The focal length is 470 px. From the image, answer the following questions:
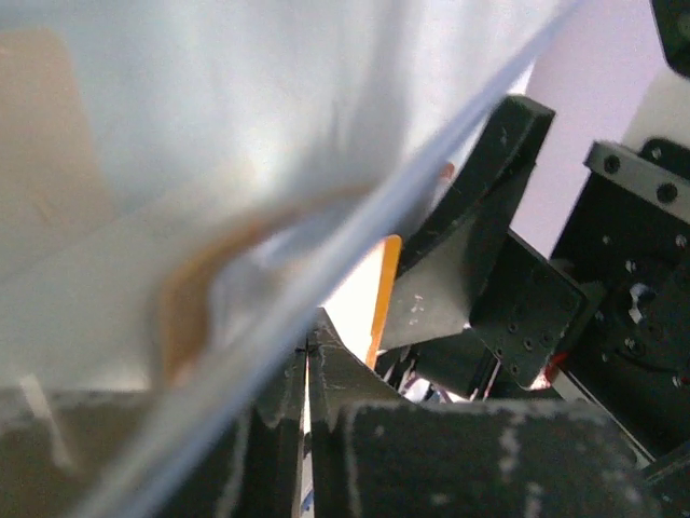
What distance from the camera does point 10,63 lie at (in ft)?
0.196

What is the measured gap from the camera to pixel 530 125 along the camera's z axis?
0.529ft

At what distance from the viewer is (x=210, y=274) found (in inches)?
4.72

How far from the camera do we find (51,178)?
71 millimetres

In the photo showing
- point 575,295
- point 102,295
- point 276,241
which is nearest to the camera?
point 102,295

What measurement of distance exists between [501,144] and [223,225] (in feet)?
0.347

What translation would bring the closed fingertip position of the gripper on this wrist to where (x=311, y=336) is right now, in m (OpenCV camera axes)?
(0.003, 0.000, -0.033)

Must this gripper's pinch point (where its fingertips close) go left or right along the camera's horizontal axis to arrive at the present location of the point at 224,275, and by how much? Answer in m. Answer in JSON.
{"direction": "left", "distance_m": 0.021}

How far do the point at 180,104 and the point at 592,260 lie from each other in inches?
5.97

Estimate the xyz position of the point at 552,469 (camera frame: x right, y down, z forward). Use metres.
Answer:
(0.014, 0.014, 0.032)

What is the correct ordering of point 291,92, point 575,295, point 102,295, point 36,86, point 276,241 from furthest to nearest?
point 575,295, point 276,241, point 291,92, point 102,295, point 36,86

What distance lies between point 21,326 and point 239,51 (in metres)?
0.070

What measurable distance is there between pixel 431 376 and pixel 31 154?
1.278 feet

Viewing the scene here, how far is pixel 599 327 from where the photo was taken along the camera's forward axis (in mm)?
173

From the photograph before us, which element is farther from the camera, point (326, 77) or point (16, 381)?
point (326, 77)

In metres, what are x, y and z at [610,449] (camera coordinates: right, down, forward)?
(0.018, 0.013, 0.033)

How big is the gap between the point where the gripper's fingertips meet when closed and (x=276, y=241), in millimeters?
27

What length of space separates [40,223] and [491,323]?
0.176 meters

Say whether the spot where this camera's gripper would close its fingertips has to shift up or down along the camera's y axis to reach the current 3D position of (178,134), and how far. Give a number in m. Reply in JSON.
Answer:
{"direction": "up", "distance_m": 0.045}

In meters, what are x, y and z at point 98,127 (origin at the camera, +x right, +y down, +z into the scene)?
(-0.042, -0.022, 0.076)

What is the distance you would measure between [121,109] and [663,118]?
0.525ft

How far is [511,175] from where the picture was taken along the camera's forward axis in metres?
0.170

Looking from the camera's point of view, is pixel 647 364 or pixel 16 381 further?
pixel 647 364

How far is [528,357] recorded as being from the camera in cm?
18.7

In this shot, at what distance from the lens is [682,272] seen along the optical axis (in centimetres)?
13.5

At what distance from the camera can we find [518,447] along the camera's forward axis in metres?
0.033

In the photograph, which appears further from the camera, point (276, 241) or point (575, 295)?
point (575, 295)
